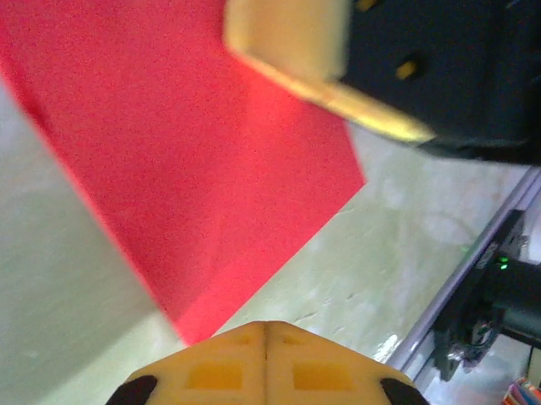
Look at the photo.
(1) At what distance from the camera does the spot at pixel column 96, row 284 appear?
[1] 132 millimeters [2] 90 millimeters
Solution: 2
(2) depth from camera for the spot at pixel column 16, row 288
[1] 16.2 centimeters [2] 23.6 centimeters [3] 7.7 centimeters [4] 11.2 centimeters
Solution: 3
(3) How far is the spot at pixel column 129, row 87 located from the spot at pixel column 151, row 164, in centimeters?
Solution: 2.0 centimeters
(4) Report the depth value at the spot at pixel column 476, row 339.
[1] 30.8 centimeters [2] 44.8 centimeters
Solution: 1
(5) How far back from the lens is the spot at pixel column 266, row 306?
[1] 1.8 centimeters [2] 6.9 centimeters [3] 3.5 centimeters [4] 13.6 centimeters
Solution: 4
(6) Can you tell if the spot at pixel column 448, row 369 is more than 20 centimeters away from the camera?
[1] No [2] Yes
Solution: 2
